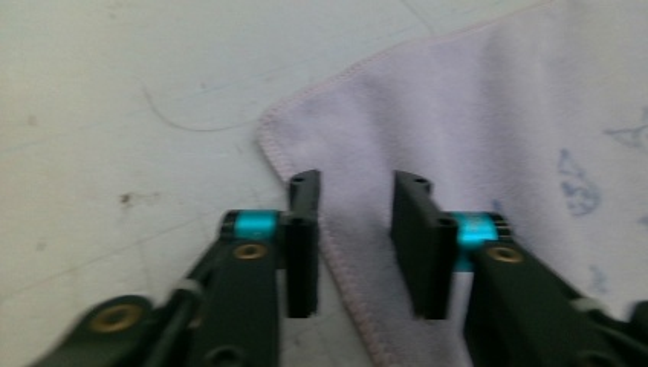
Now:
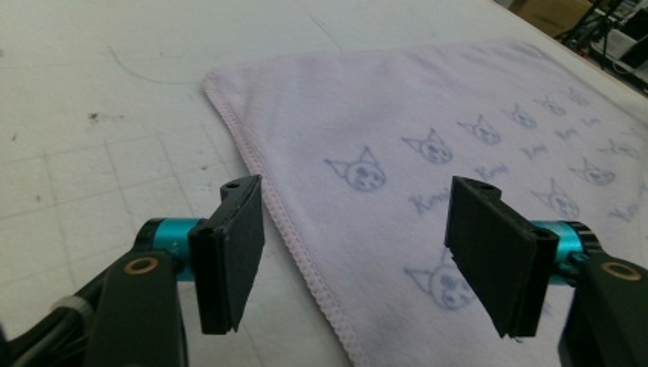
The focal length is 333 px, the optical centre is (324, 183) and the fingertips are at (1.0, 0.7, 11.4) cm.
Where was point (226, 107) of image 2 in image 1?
[288, 166]
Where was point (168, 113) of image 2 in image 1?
[213, 181]
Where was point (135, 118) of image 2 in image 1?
[172, 194]
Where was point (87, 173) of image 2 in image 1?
[119, 291]
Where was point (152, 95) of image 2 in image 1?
[192, 154]
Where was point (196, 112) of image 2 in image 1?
[246, 173]
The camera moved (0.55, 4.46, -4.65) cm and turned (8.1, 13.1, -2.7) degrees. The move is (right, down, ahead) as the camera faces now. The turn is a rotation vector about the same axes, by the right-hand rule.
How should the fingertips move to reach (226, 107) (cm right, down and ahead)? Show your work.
In image 1: (288, 166)
Lens distortion: small
Without the rotation = (288, 166) rotated by (-8.1, -13.1, 2.7) degrees = (207, 210)
Disparity in y = 210 - 107 = 103 px
Pixels from centre = 210 - 183 = 27 px
Depth = (focal length * move down - pixels from centre * move ahead) / disparity = (333 * 4.46 - 27 * (-4.65)) / 103 = (1485.18 - (-125.55)) / 103 = 1610.73 / 103 = 15.6 cm
Right of the camera = (x - centre x) * depth / focal length = (226 - 324) * 15.6 / 333 = -4.6 cm
Down from the camera = (y - centre y) * depth / focal length = (107 - 183) * 15.6 / 333 = -3.6 cm
Offset = (right, down, depth) - fingertips = (-4.6, -3.6, 15.6) - (1.0, 0.7, 11.4) = (-5.6, -4.3, 4.2) cm
Between the fingers? no
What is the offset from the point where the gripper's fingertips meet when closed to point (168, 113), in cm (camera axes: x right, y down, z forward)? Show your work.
In image 1: (213, 181)
Lens distortion: small
Without the rotation = (213, 181) rotated by (-8.1, -13.1, 2.7) degrees = (117, 223)
Disparity in y = 223 - 113 = 110 px
Pixels from centre = 223 - 183 = 40 px
Depth = (focal length * move down - pixels from centre * move ahead) / disparity = (333 * 4.46 - 40 * (-4.65)) / 110 = (1485.18 - (-186)) / 110 = 1671.18 / 110 = 15.2 cm
Right of the camera = (x - centre x) * depth / focal length = (168 - 324) * 15.2 / 333 = -7.1 cm
Down from the camera = (y - centre y) * depth / focal length = (113 - 183) * 15.2 / 333 = -3.2 cm
Offset = (right, down, depth) - fingertips = (-7.1, -3.2, 15.2) - (1.0, 0.7, 11.4) = (-8.1, -3.9, 3.8) cm
Between the fingers? no
